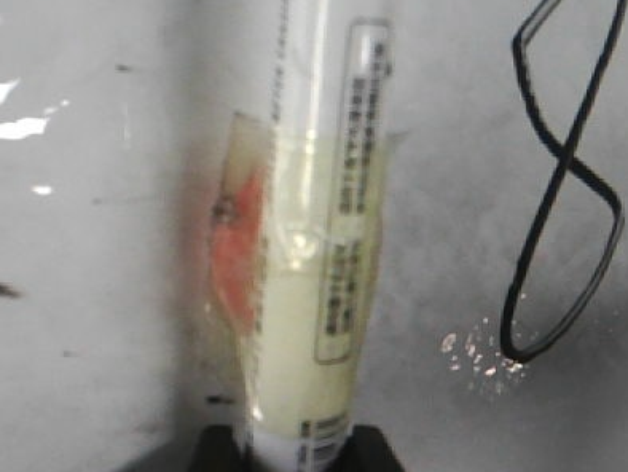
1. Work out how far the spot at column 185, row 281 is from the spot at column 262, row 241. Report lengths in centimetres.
approximately 2.0 cm
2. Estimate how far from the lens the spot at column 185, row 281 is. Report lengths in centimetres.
approximately 11.8 cm
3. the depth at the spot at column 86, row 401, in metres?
approximately 0.112 m
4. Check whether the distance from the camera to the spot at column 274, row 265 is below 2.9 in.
no
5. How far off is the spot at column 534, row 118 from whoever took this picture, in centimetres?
approximately 16.5 cm
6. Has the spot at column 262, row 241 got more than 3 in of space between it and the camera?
yes
